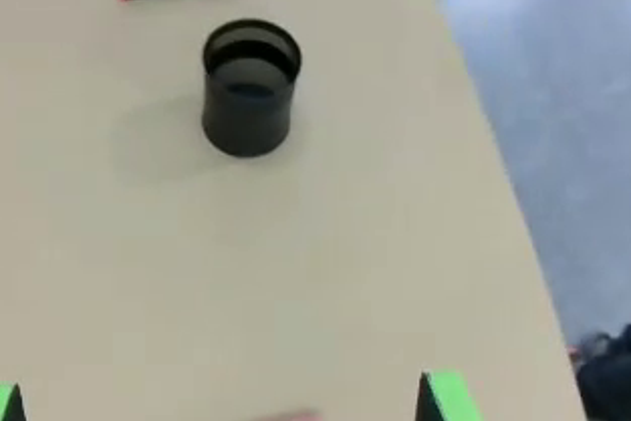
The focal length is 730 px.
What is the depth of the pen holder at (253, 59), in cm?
64.3
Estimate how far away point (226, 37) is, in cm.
61.1
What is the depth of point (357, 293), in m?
0.607
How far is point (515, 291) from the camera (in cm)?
60.8
